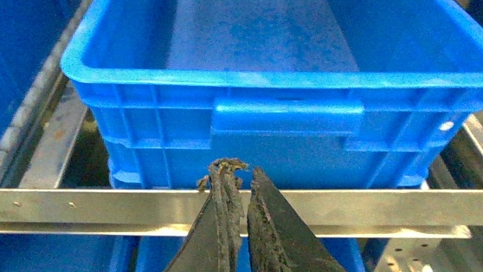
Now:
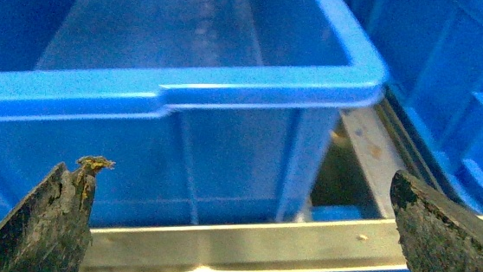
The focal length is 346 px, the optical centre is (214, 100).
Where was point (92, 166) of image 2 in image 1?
on the gripper
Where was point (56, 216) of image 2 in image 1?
on the gripper
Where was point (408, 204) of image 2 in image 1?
on the gripper
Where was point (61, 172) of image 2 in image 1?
on the gripper
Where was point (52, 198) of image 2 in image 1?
on the gripper
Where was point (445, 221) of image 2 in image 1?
on the gripper
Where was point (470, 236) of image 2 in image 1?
on the gripper
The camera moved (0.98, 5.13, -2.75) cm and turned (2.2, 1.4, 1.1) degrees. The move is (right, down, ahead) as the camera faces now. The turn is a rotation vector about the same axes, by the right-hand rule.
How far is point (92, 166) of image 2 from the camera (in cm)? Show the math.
In image 1: it moves with the camera, so can't triangulate
Depth by eye ≈ 9.7 cm
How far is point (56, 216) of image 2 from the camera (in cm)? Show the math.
In image 1: it moves with the camera, so can't triangulate
Depth by eye ≈ 7.8 cm
